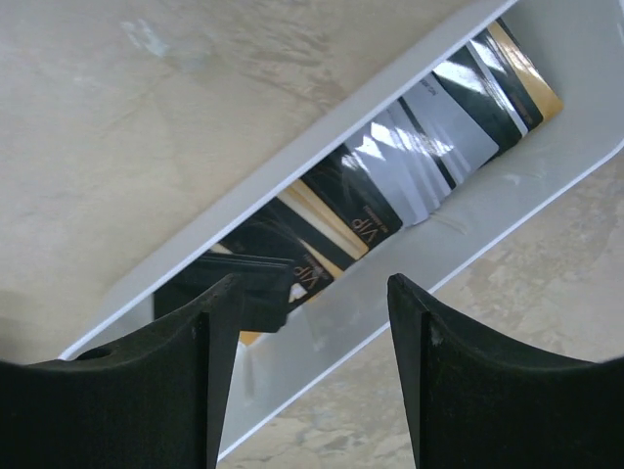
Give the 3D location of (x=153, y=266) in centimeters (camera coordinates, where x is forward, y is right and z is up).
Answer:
(21.1, -8.7, -1.8)

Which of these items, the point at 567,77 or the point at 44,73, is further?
the point at 567,77

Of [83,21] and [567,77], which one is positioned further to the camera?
[567,77]

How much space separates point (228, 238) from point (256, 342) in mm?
81

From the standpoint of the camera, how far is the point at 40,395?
0.046 meters

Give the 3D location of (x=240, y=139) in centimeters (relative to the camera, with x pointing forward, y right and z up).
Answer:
(24.1, -4.5, 5.9)

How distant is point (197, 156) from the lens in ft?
0.784

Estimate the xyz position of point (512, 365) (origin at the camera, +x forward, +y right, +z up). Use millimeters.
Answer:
(59, 32, -21)

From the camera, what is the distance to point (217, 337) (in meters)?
0.111

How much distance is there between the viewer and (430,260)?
0.228 m

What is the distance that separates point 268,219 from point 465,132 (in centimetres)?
14.1

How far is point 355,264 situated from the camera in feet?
0.876

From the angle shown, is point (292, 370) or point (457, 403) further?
point (292, 370)

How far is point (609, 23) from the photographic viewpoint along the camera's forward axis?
0.253m

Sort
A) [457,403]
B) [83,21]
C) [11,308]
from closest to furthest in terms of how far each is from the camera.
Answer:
[457,403], [83,21], [11,308]

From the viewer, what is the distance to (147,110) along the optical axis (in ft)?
0.740

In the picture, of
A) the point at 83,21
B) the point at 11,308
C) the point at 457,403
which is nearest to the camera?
the point at 457,403

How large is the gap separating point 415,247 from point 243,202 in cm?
11.8

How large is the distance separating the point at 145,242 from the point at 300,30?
16.3cm

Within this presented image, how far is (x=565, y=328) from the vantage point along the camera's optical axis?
353 mm

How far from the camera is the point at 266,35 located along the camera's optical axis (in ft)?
0.743

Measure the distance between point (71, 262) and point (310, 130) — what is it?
17.2 cm

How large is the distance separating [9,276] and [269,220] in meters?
0.164
